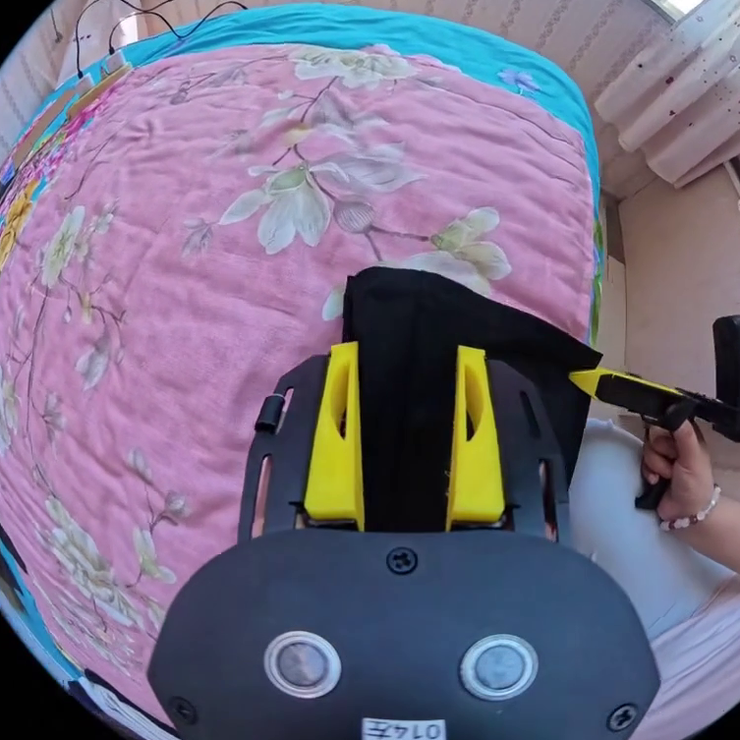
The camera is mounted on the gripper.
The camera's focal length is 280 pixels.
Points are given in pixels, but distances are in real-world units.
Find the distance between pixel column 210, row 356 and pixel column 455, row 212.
22.0 cm
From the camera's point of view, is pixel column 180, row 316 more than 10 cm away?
yes
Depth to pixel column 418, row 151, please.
20.2 cm
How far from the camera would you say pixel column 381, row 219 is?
19.5 cm
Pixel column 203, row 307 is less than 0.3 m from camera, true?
yes
